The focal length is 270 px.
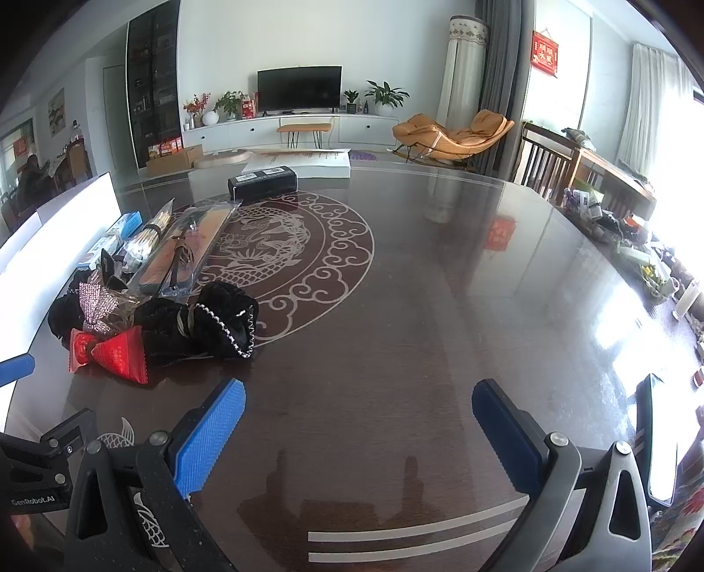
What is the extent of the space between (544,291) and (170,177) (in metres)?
0.805

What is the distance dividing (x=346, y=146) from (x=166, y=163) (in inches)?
79.00

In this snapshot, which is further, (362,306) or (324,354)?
(362,306)

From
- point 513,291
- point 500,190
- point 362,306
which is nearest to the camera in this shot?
point 362,306

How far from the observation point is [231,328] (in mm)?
174

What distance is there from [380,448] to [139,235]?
1.161ft

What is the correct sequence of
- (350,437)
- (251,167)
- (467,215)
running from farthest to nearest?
(251,167)
(467,215)
(350,437)

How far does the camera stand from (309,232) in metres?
0.320

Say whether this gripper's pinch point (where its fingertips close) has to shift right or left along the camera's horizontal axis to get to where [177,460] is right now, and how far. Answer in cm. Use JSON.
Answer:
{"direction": "left", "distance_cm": 4.9}

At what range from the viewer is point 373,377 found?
0.613ft

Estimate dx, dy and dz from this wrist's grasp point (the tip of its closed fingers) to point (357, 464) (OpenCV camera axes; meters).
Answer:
(0.000, 0.061, 0.013)

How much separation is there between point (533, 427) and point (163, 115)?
3.777 meters

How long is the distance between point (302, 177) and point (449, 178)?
31.4cm

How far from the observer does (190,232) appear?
0.965 ft

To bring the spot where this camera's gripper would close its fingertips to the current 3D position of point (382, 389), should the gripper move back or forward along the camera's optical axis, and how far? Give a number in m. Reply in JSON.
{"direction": "forward", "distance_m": 0.051}

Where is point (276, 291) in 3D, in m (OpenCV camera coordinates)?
(-0.073, -0.011, 0.243)

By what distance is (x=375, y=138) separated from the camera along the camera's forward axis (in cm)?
245.3

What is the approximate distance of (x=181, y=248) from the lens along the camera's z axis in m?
0.230

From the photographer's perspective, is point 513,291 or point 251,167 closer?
point 513,291

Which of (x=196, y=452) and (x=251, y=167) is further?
(x=251, y=167)

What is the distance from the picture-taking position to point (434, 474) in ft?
0.451

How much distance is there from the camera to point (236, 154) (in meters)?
2.264

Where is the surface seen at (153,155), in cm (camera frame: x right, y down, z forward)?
(-229.2, -167.7, 208.1)

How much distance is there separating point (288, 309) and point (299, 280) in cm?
3.9

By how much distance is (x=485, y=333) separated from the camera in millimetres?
221

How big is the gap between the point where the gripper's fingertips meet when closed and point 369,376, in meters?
0.061

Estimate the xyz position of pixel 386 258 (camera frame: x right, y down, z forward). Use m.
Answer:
(0.034, -0.048, 0.290)
